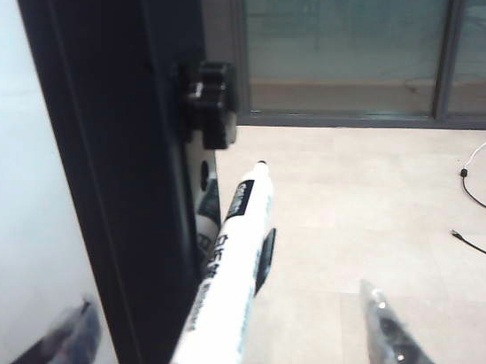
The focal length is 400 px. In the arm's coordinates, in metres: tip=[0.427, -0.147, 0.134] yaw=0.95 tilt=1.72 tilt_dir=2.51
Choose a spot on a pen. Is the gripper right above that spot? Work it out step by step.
Pen: at (233, 275)
Where the gripper would land: (232, 320)
Offset right in the image: about -0.001 m
Offset up in the image: about 0.015 m
Image right, in the arm's axes = (cos(yaw), sin(yaw)) = (cos(0.95), sin(0.95)) = (0.582, 0.813)
Image up, in the arm's axes = (-sin(yaw), cos(yaw)) = (-0.813, 0.582)
Move = offset right * image right + offset up * image up = -0.001 * (0.582, 0.813) + 0.015 * (-0.813, 0.582) = (-0.013, 0.008) m
Target = tip + move = (0.427, -0.147) + (-0.013, 0.008) = (0.414, -0.139) m
Length of the move = sqrt((-0.013)^2 + 0.008^2) = 0.015 m
Lined up (within 0.02 m)? 0.015 < 0.02, so yes
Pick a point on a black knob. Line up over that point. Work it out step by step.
Black knob: at (209, 102)
Where the gripper would land: (232, 320)
Offset right in the image: about -0.005 m
Offset up in the image: about 0.020 m
Image right, in the arm's axes = (cos(yaw), sin(yaw)) = (cos(0.95), sin(0.95)) = (0.582, 0.813)
Image up, in the arm's axes = (-sin(yaw), cos(yaw)) = (-0.813, 0.582)
Move = offset right * image right + offset up * image up = -0.005 * (0.582, 0.813) + 0.020 * (-0.813, 0.582) = (-0.019, 0.008) m
Target = tip + move = (0.427, -0.147) + (-0.019, 0.008) = (0.408, -0.139) m
Length of the move = sqrt((-0.019)^2 + 0.008^2) = 0.021 m
Lined up to begin with (within 0.02 m)? 0.021 >= 0.02, so no
